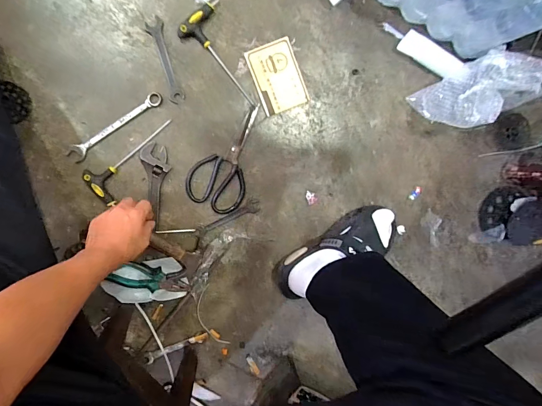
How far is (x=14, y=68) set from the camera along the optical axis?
1.914 feet

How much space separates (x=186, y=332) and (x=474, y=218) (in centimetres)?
67.2

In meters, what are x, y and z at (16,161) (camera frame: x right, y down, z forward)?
(-0.413, -0.068, 0.500)

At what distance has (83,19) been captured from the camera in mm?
596

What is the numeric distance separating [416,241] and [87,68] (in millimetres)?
765

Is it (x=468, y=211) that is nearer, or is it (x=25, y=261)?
(x=25, y=261)

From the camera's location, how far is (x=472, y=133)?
737 millimetres

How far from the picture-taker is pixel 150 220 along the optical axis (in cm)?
57.1

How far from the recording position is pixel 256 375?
73.8cm

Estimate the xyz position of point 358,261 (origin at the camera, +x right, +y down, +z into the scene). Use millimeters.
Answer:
(149, 103, 593)

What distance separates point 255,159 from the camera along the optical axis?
68.0 cm

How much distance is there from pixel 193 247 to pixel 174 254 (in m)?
0.040

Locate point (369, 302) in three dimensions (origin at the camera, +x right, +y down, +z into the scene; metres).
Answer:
(0.158, 0.164, 0.556)

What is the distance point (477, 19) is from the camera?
23.59 inches

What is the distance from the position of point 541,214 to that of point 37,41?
1051 mm

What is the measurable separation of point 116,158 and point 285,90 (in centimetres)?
36.1

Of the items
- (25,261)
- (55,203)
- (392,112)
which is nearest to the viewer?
(25,261)

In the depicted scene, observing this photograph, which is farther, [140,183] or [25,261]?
[140,183]

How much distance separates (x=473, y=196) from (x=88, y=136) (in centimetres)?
80.7

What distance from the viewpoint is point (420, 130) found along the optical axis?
72.9 centimetres

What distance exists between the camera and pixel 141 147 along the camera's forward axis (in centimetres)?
62.7

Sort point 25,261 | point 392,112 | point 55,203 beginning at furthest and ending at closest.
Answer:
1. point 392,112
2. point 55,203
3. point 25,261
